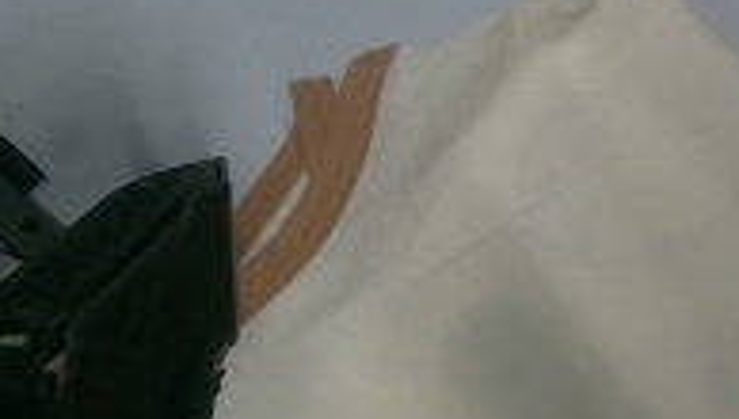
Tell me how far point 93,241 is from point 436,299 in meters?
0.13

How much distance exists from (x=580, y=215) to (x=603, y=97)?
0.04 metres

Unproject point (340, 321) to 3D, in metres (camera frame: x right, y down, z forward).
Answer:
(-0.006, 0.027, 0.203)

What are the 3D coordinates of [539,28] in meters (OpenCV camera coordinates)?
(0.049, -0.053, 0.234)

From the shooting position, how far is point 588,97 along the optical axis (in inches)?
8.56

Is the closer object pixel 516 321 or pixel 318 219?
pixel 516 321

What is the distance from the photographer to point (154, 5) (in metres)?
0.28

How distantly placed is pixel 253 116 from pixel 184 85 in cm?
2.8

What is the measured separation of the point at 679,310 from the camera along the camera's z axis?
181 mm

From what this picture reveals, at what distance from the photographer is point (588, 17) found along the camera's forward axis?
231 mm

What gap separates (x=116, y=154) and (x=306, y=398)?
10.1 cm

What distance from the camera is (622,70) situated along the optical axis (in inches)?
8.61

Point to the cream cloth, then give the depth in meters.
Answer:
(603, 333), 0.183 meters

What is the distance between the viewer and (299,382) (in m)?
0.20

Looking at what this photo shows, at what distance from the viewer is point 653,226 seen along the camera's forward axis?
0.633 ft

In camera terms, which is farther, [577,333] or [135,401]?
[577,333]

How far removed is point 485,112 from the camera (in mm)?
224

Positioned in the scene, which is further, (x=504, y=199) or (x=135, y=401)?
(x=504, y=199)
